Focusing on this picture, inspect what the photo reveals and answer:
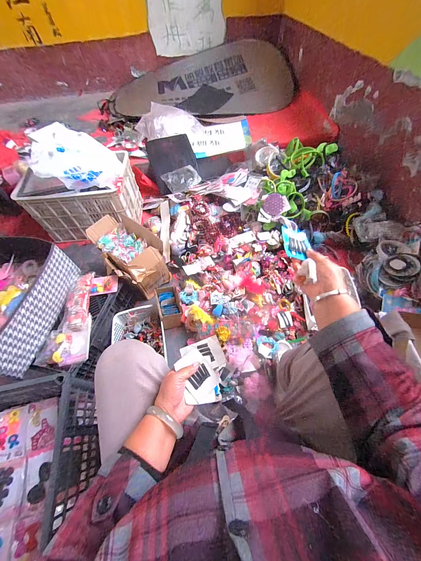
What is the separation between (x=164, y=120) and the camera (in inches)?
55.33

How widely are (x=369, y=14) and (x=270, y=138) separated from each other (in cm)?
70.0

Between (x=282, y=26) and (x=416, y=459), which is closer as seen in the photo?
(x=416, y=459)

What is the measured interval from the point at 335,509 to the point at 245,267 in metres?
0.84

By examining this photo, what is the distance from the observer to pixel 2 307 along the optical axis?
73.5 cm

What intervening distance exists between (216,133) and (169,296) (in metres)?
1.25

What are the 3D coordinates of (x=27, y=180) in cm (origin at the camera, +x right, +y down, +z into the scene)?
(-90.0, -49.1, 106.0)

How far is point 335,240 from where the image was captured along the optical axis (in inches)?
44.27

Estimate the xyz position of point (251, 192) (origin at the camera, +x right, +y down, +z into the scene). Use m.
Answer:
(0.214, -0.463, 1.137)

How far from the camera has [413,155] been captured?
102.6 cm

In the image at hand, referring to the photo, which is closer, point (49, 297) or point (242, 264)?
point (49, 297)

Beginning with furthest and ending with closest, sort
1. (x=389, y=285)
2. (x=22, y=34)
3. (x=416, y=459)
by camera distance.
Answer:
1. (x=22, y=34)
2. (x=389, y=285)
3. (x=416, y=459)

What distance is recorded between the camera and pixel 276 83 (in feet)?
5.81

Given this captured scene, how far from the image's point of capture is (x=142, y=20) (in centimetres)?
167.7

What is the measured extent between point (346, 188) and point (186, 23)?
195.3cm

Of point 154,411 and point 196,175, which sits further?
point 196,175

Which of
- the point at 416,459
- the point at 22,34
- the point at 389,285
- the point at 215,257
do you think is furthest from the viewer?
the point at 22,34

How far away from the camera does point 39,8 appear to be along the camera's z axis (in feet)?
5.05

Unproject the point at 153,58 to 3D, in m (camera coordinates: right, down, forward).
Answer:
(-0.494, -1.913, 1.865)

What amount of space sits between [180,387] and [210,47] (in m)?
2.71

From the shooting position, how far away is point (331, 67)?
1.56 metres

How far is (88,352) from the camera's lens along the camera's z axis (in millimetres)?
727

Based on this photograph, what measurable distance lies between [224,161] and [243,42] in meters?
1.46
